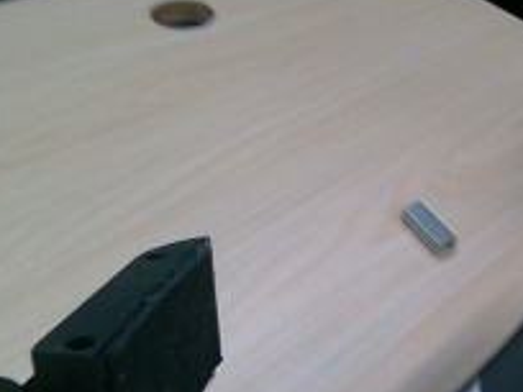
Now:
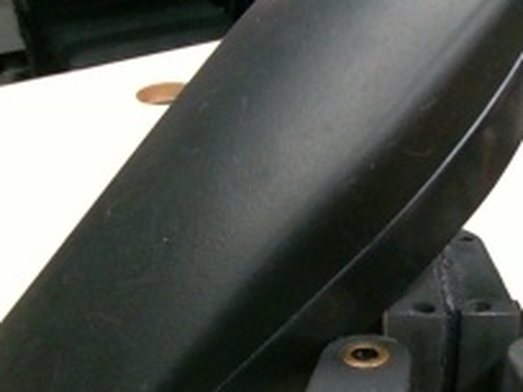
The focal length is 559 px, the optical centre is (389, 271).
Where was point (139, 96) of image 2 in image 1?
[153, 15]
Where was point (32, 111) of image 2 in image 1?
[46, 33]
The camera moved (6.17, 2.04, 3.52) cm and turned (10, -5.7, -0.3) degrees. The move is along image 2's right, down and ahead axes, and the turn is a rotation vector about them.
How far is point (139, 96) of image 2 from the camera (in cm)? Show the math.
Same point in image 1: (153, 15)
Lens distortion: small
Corrected for the turn = (153, 15) rotated by (-10, 5.7, 0.3) degrees = (229, 131)
Shift in x = 229 − 139 = 90 px
Pixels from centre = 229 − 389 = -160 px
Depth = (focal length × move right − pixels from centre × move ahead) ÷ shift = (559 × 6.17 − (-160) × 3.52) ÷ 90 = (3449.03 − (-563.2)) ÷ 90 = 4012.23 ÷ 90 = 44.6 cm
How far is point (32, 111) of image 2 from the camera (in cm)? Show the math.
Same point in image 1: (46, 33)
Lens distortion: small
Corrected for the turn = (46, 33) rotated by (-10, 5.7, 0.3) degrees = (135, 149)
Shift in x = 135 − 32 = 103 px
Pixels from centre = 135 − 389 = -254 px
Depth = (focal length × move right − pixels from centre × move ahead) ÷ shift = (559 × 6.17 − (-254) × 3.52) ÷ 103 = (3449.03 − (-894.08)) ÷ 103 = 4343.11 ÷ 103 = 42.2 cm
